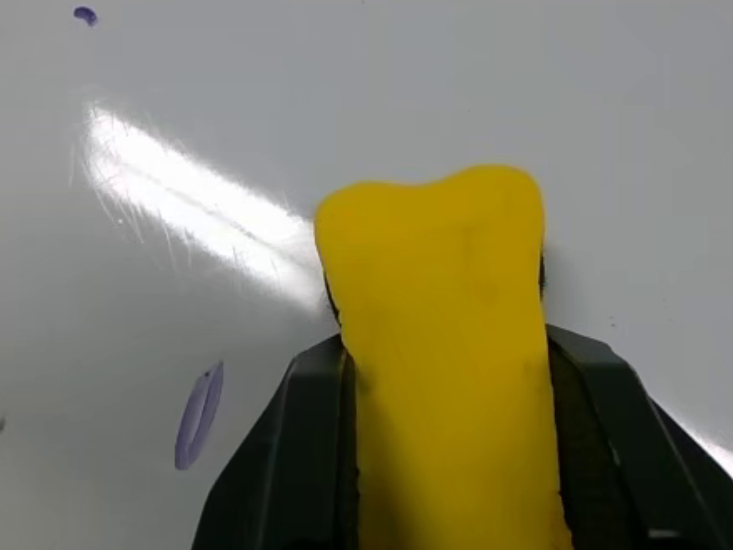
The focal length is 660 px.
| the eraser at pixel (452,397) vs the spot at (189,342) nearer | The eraser at pixel (452,397) |
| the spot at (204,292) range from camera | 12.1 cm |
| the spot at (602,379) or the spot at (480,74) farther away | The spot at (480,74) |
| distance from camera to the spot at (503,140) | 12.6 cm |
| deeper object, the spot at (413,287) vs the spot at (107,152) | The spot at (107,152) |
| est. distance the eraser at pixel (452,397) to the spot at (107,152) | 8.5 cm |
